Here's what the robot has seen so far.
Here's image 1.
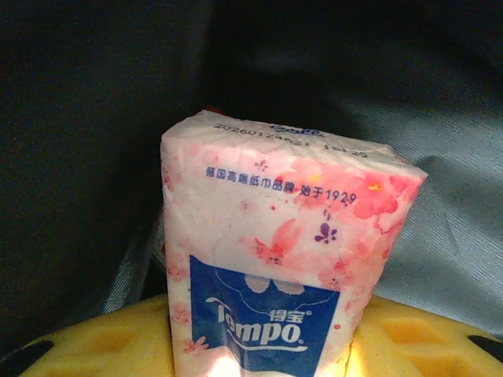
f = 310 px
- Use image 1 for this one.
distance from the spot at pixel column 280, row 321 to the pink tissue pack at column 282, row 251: 1.7cm
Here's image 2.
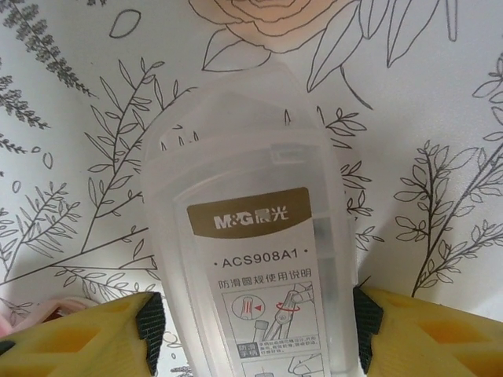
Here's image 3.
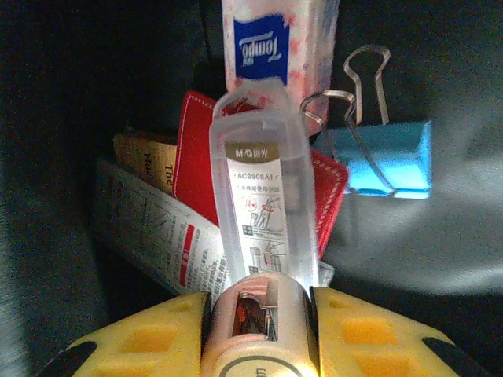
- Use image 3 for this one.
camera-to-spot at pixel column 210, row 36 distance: 21.2cm
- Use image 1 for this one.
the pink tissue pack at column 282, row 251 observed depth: 5.7cm
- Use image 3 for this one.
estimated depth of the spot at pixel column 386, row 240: 18.6cm
